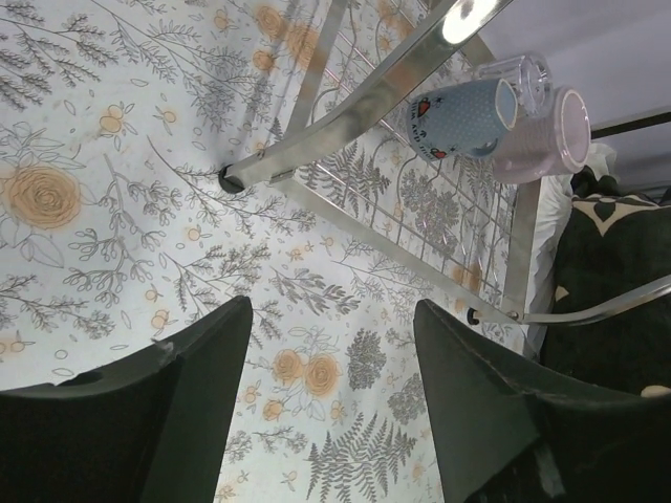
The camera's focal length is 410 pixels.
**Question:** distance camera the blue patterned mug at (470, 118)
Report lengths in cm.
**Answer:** 36.2

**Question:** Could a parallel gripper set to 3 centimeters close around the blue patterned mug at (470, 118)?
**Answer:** nope

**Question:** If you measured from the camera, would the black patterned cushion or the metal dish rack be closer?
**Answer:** metal dish rack

